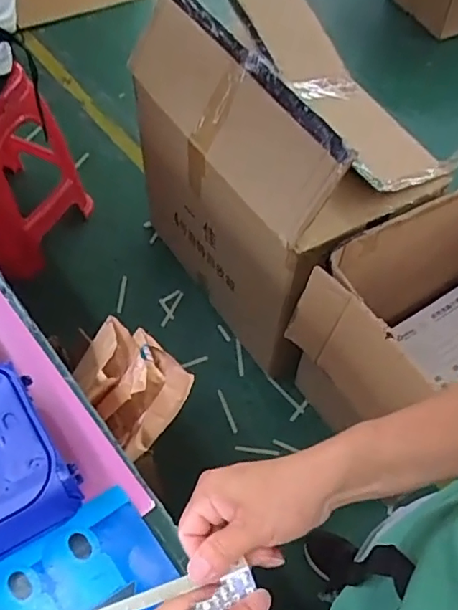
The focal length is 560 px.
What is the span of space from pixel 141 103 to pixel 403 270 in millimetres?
718

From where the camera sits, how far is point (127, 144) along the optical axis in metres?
1.861

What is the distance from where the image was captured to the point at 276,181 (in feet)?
3.601

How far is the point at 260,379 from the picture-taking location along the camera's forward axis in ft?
4.799

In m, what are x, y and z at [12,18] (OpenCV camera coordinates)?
(-0.435, -0.556, 1.242)

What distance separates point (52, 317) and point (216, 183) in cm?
60.0

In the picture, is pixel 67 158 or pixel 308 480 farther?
pixel 67 158

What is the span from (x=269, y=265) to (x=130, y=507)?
0.727 metres

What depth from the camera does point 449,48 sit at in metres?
2.205

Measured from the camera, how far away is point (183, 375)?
34.81 inches

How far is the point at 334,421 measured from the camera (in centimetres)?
138.2

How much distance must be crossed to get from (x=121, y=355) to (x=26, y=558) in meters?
0.521

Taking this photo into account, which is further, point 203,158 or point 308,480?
point 203,158

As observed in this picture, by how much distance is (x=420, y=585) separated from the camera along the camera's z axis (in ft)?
1.062

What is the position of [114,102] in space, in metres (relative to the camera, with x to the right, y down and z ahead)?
(-0.370, -0.624, 1.944)

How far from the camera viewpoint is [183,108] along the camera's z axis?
48.48 inches

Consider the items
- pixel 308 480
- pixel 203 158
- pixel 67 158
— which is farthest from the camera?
pixel 67 158

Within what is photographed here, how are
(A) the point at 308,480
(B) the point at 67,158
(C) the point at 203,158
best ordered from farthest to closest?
(B) the point at 67,158 → (C) the point at 203,158 → (A) the point at 308,480

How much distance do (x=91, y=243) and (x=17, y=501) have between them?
1.236m

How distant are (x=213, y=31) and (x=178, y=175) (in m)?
0.309

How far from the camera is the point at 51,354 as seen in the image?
2.153ft

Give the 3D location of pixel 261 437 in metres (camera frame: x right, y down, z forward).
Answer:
(0.082, 0.341, 1.357)
